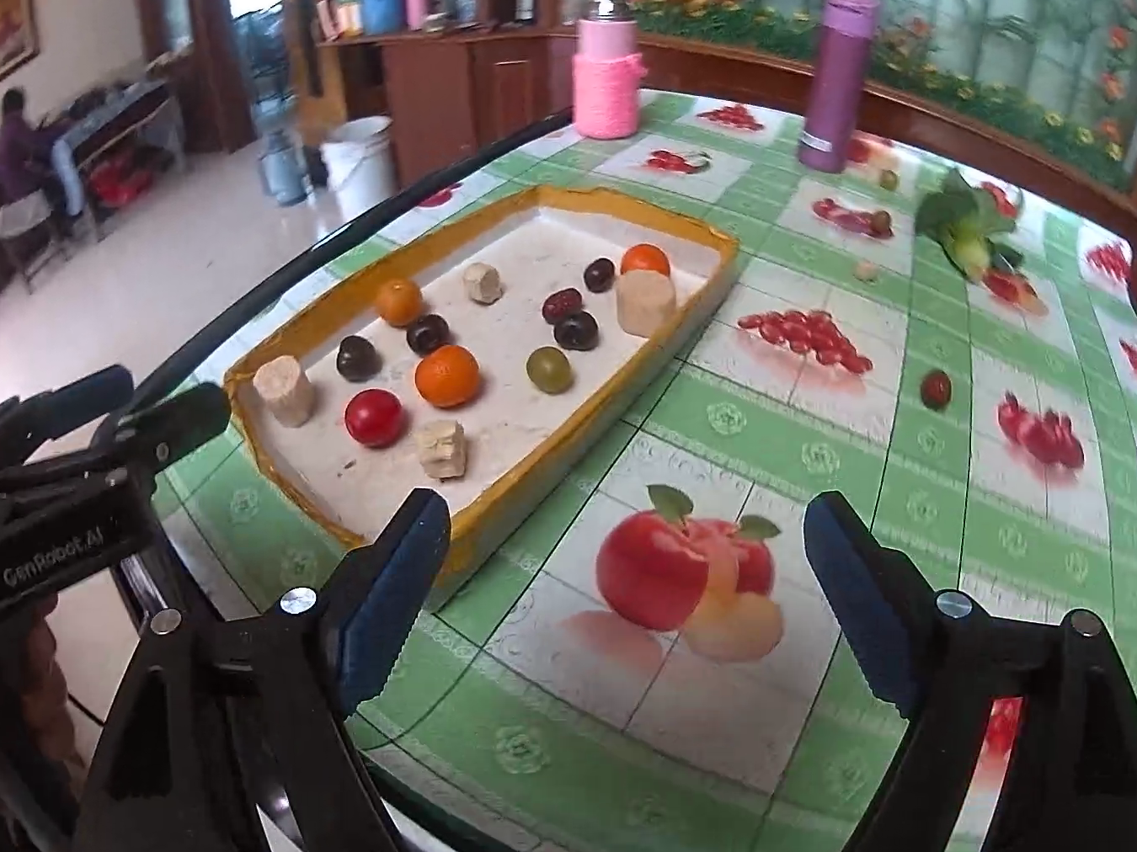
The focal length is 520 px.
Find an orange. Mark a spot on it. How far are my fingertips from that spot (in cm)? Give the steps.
Where the fingertips would meet: at (625, 497), depth ≈ 12.9 cm
Orange: at (450, 372), depth ≈ 26.3 cm
Forward = object depth - fingertip depth = 26.3 - 12.9 = 13.4 cm
Right of the fingertips ≈ -9.1 cm
Down from the fingertips ≈ -2.7 cm
Total distance = √(forward² + right² + down²) = √(13.4² + (-9.1)² + (-2.7)²) = 16.4 cm
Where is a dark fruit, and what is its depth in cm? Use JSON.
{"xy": [356, 357], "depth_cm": 27.8}
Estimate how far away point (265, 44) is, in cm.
292.4
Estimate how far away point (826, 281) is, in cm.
38.5
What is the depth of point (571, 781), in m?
0.147
